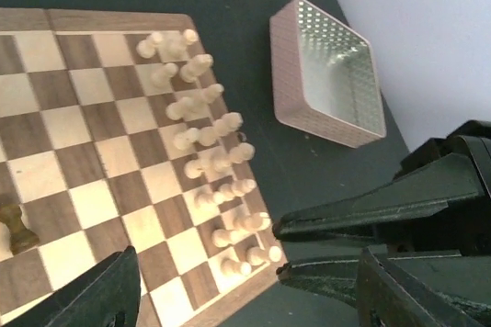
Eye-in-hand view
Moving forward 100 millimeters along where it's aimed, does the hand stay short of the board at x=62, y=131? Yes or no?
Yes

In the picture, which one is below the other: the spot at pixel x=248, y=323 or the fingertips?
The spot at pixel x=248, y=323

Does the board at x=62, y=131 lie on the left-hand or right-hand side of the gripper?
left

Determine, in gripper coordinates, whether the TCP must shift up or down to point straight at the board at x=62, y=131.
Down

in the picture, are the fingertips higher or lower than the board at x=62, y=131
Lower

